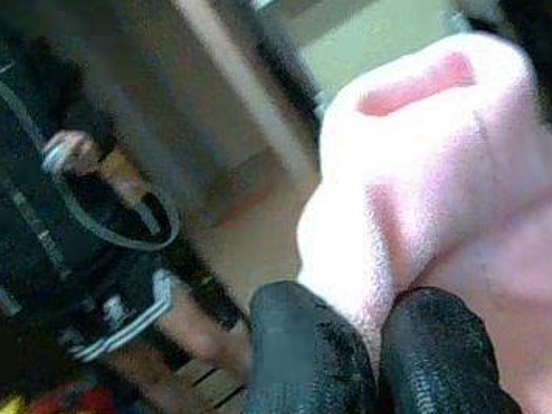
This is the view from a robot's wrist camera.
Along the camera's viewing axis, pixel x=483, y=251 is 4in out.
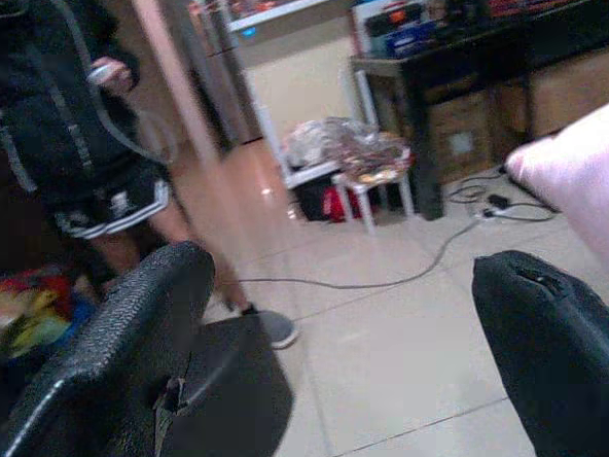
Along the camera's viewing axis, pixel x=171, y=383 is 3in out.
